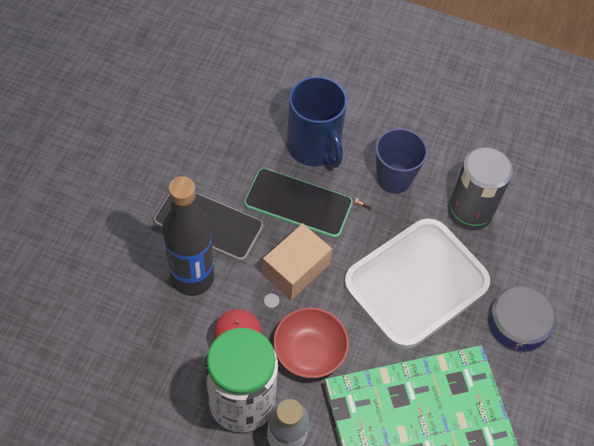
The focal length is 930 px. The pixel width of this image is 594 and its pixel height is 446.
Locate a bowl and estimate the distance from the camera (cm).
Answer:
(311, 343), 122.9 cm

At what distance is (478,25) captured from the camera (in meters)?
1.523

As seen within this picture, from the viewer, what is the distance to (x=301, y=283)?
49.03 inches

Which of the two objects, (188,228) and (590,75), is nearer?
(188,228)

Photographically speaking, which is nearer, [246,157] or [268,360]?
[268,360]

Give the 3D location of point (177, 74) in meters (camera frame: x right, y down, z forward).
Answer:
(-0.186, -0.231, 1.445)

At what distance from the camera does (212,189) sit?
1.344 metres

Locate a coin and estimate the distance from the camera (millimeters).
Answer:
[271, 300], 1259 millimeters

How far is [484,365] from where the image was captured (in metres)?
1.200

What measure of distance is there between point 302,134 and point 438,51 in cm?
32.3

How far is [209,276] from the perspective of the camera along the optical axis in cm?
123.8

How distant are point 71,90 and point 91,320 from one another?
388 mm

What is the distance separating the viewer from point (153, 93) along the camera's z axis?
1.425m

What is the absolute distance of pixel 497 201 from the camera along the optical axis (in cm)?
126.7

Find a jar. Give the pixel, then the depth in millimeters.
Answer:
(241, 379), 1047 millimeters

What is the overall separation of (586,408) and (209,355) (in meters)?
0.507

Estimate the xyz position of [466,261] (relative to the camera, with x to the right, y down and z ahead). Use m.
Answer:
(0.238, 0.054, 1.301)

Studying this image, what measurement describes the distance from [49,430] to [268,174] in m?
0.467

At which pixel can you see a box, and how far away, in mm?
[296,261], 1237 mm

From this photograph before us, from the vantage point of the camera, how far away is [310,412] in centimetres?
118.6

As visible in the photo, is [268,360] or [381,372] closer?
[268,360]
